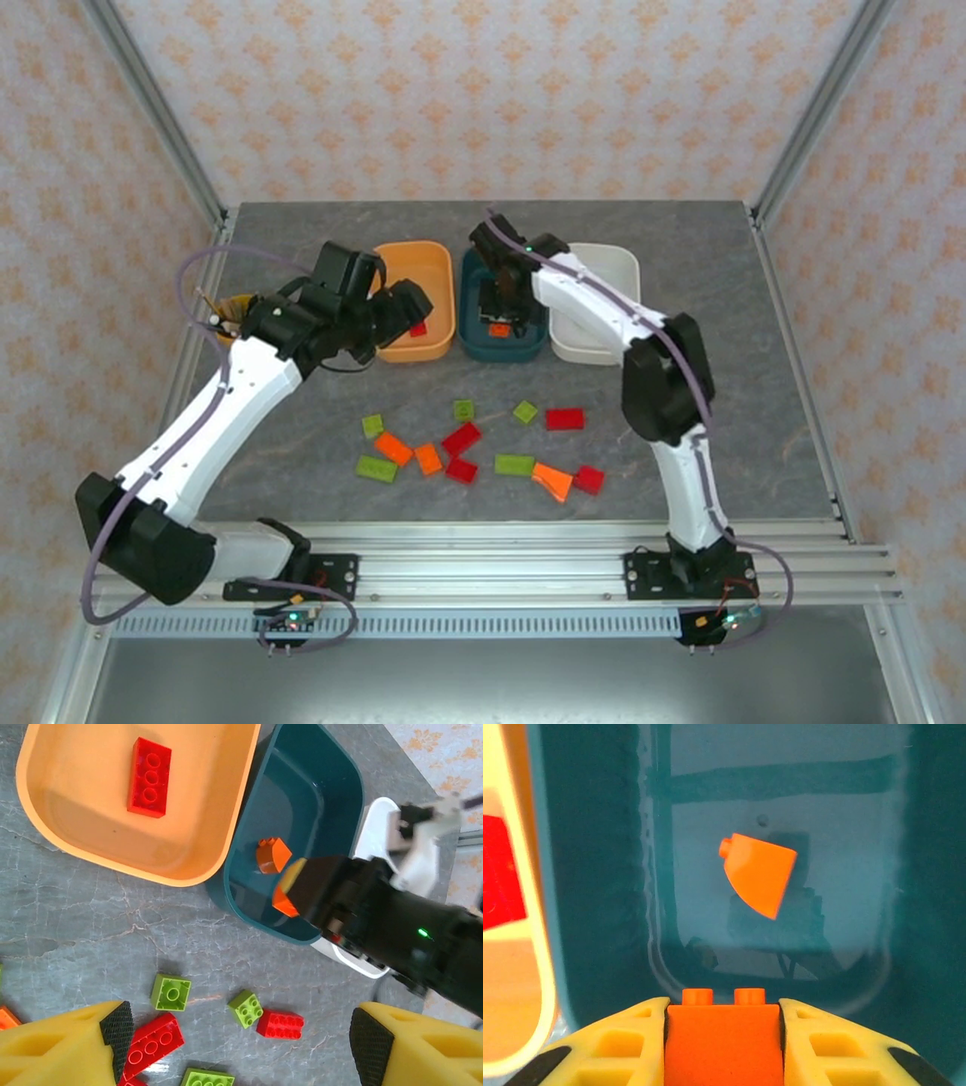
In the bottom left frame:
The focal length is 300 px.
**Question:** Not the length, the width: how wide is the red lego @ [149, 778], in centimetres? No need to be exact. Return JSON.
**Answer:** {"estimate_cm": 3}

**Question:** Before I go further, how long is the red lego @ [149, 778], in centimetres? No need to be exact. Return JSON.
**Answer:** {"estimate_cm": 7}

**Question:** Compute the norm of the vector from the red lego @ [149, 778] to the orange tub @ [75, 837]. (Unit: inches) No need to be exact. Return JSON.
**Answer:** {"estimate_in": 3}

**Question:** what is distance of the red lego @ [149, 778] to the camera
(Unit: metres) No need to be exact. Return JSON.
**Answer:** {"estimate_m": 0.27}

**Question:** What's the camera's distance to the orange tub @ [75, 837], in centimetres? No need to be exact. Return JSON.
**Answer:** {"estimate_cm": 26}

